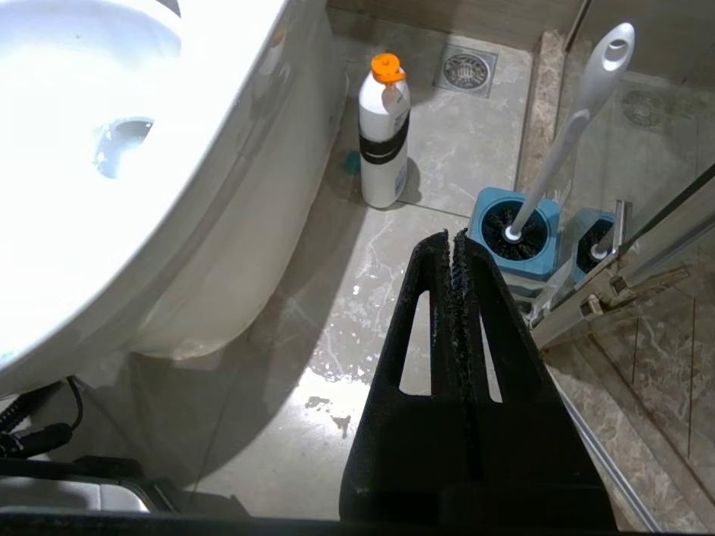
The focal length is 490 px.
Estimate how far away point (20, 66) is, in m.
0.471
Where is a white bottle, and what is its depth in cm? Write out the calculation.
Location: (383, 144)
Edge pixels: (359, 130), (409, 131)
Apparent size = sqrt((409 - 359)^2 + (131 - 130)^2) = 50 px
Physical size: about 6.0 cm
Distance = focal length * physical size / apparent size = 490 * 6.0 / 50 = 58.8 cm
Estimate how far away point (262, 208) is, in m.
0.579
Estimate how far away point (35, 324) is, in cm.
27.8
